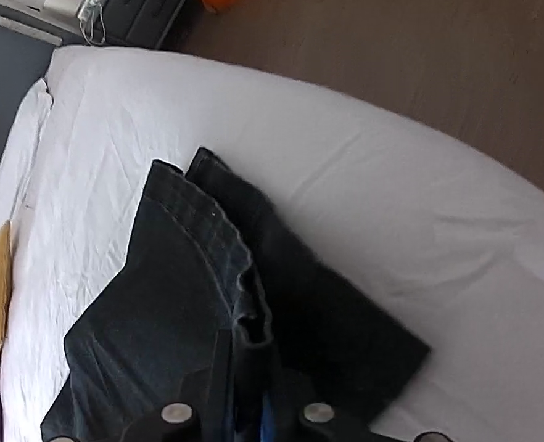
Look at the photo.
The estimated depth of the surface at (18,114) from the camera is 141 cm.
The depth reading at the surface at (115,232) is 35 cm.
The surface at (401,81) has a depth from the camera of 79 cm.
